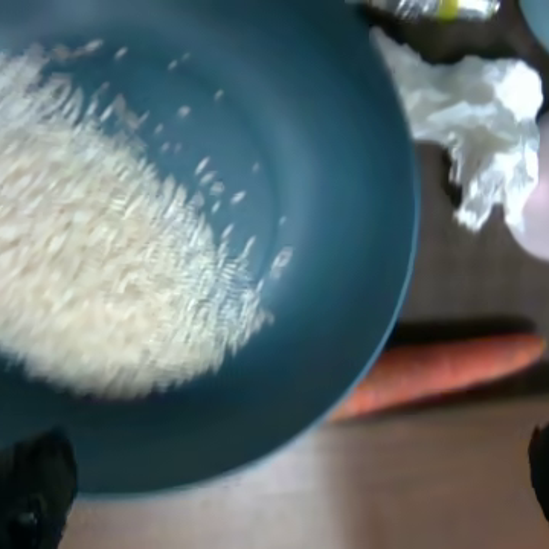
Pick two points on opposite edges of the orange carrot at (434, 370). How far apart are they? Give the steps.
Real span ≈ 2.4 cm
Opposite edges: (428, 346), (441, 394)
Span in pixels = √((441 − 428)² + (394 − 346)²) = 50 px
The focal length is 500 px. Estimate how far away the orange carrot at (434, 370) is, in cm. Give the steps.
Distance from the camera = focal length × real span ÷ span in pixels = 500 × 2.4 ÷ 50 = 24.0 cm
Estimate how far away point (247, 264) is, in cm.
21.3
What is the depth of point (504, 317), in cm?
24.5
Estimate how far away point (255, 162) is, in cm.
20.0
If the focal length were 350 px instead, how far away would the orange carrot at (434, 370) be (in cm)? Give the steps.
Distance from the camera = focal length × real span ÷ span in pixels = 350 × 2.4 ÷ 50 = 16.8 cm
